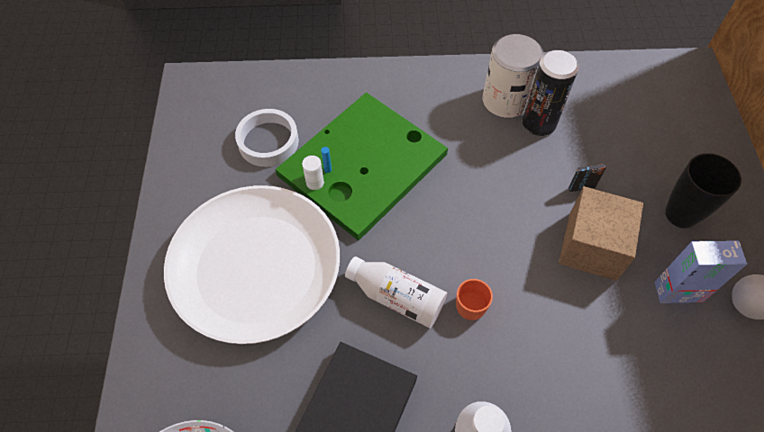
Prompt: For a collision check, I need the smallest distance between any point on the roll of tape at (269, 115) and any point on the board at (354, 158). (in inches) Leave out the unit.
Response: 0.3

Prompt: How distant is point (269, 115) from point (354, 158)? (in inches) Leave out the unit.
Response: 6.1

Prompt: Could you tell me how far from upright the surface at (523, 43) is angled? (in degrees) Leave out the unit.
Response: 90

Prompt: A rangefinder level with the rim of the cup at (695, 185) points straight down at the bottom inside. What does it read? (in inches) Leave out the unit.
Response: 3.8

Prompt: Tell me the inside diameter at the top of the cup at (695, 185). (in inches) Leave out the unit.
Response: 2.5

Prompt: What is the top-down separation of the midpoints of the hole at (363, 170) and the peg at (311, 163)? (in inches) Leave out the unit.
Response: 2.9

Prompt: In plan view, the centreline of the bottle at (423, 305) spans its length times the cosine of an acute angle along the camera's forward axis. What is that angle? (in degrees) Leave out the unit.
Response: 61

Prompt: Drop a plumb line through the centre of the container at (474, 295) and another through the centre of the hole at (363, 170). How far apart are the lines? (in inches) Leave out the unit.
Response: 9.8

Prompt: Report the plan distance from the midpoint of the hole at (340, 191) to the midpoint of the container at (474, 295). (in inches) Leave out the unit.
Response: 9.5

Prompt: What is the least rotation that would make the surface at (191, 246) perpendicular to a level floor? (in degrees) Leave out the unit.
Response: 59

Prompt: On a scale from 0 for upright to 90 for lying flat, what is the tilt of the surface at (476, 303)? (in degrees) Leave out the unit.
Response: 90

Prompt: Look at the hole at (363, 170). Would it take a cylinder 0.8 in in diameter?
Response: no

